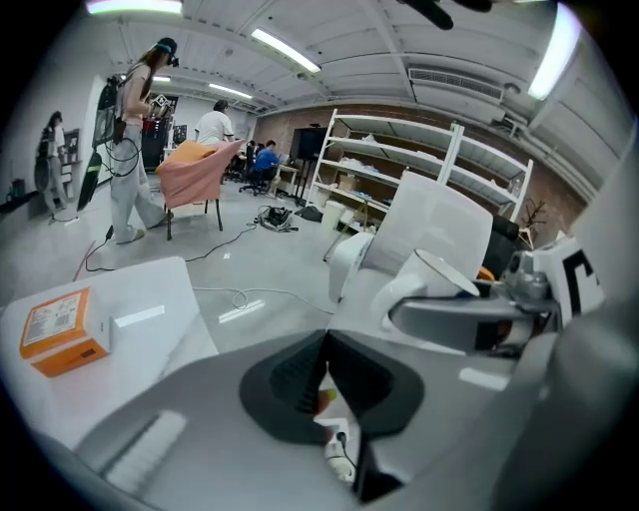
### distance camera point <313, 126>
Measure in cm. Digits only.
264.7

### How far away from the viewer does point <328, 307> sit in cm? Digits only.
89.7

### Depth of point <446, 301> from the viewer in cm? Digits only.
8.0

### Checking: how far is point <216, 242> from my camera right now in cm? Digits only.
110.7

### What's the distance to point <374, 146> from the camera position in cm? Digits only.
182.4

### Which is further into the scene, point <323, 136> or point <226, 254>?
point <323, 136>

